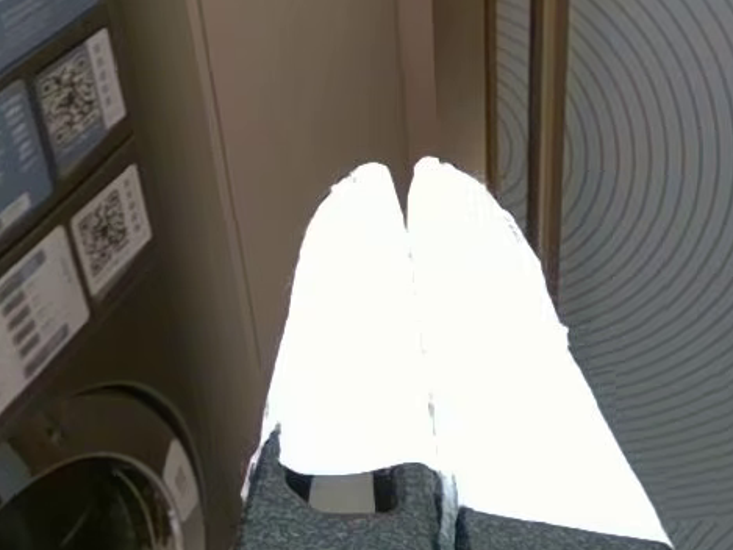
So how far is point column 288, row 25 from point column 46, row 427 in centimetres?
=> The distance is about 53.2 centimeters.
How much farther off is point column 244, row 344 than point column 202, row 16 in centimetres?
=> by 26.3 centimeters
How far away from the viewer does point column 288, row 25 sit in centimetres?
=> That's 116.7 centimeters.
